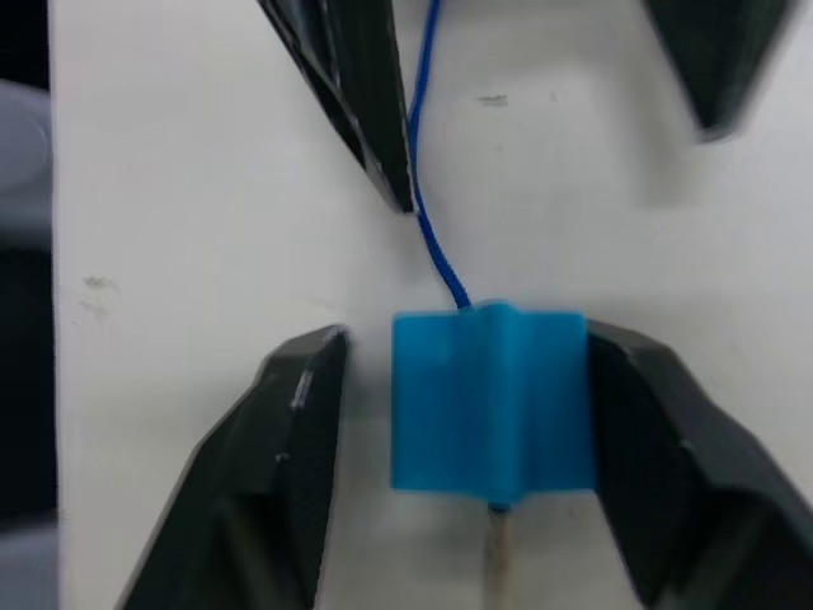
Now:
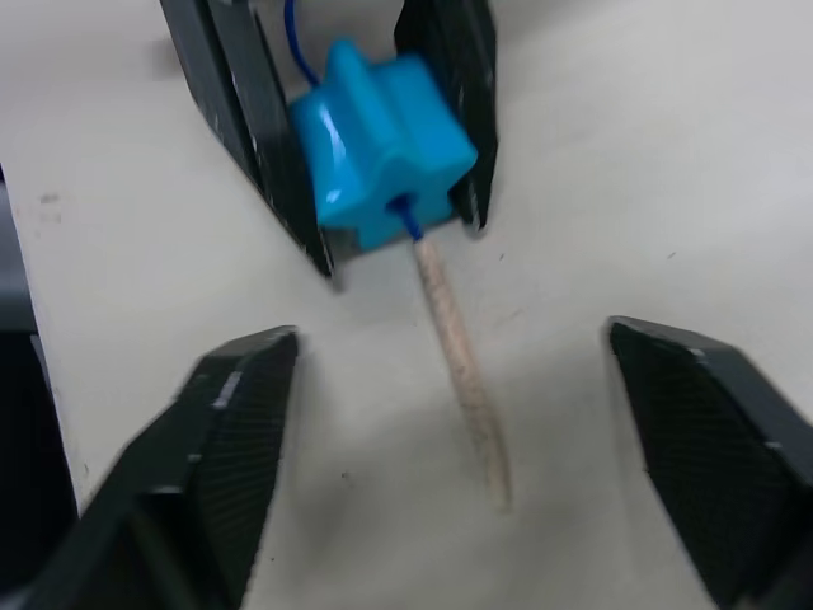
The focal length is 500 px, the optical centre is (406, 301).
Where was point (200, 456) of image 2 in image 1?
on the gripper
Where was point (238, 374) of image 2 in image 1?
on the gripper
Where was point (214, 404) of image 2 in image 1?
on the gripper
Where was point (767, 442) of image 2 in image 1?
on the gripper
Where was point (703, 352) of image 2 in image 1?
on the gripper
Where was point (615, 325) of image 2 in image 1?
on the gripper
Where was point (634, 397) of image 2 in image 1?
on the gripper
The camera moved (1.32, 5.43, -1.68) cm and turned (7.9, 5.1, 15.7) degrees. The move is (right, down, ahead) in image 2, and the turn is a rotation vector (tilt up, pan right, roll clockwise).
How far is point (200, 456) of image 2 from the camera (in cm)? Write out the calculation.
In image 1: it moves with the camera, so can't triangulate
Estimated depth ~ 5.9 cm
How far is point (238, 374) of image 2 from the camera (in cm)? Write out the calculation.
In image 1: it moves with the camera, so can't triangulate
Estimated depth ~ 7.2 cm
